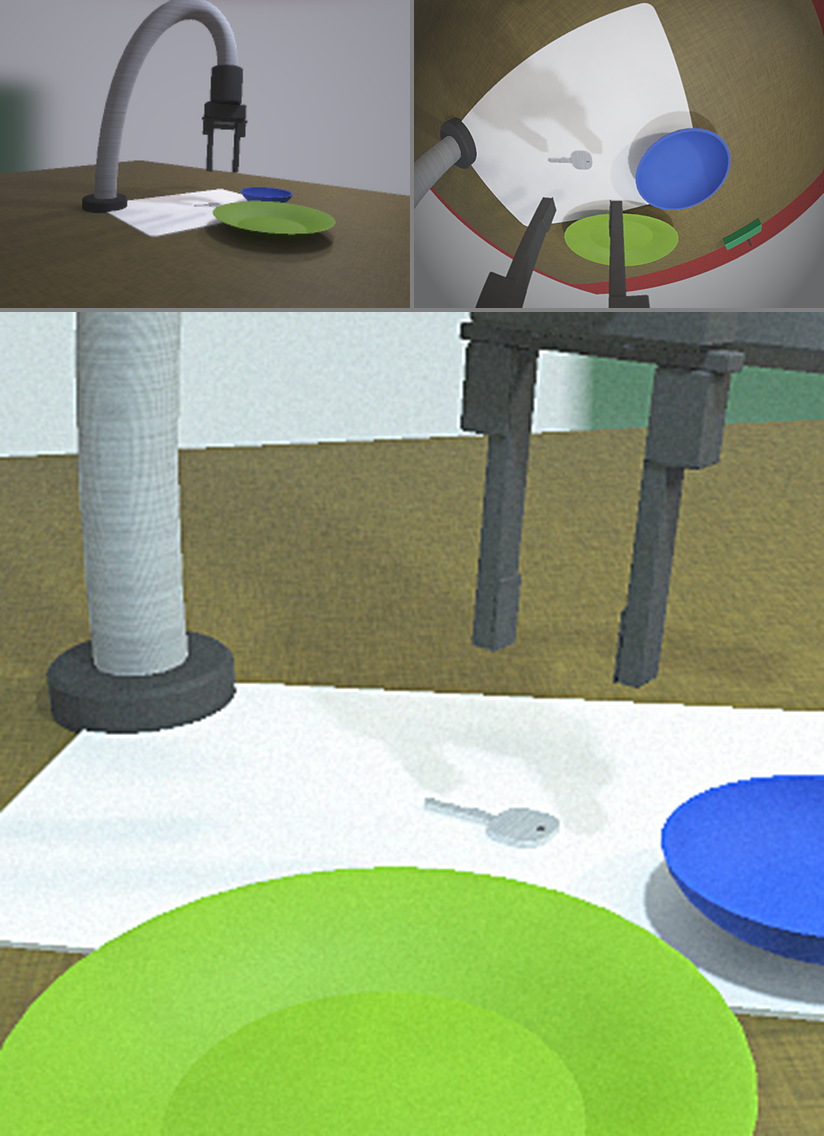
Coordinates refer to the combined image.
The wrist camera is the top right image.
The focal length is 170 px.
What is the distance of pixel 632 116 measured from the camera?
6.71 inches

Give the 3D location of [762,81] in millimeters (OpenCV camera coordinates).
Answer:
(179, -90, 136)

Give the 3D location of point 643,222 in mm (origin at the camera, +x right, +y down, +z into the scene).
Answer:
(39, 111, 251)

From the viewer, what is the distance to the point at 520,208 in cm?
26.4

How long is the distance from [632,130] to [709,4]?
0.168 m

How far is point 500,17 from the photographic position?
0.108 metres

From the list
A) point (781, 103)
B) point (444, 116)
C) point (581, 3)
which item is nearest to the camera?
point (581, 3)

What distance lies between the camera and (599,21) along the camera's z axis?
12.0 cm

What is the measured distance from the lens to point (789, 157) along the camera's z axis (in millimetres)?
189

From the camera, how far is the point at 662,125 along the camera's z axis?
0.174 meters

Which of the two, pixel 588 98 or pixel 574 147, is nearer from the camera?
pixel 588 98

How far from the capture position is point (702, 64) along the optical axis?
13.8cm

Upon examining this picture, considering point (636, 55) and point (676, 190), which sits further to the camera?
point (676, 190)

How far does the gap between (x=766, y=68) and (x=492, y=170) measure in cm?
42.6

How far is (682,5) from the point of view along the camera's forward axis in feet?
0.350

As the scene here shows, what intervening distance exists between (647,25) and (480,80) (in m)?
0.208

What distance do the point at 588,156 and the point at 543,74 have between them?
107mm
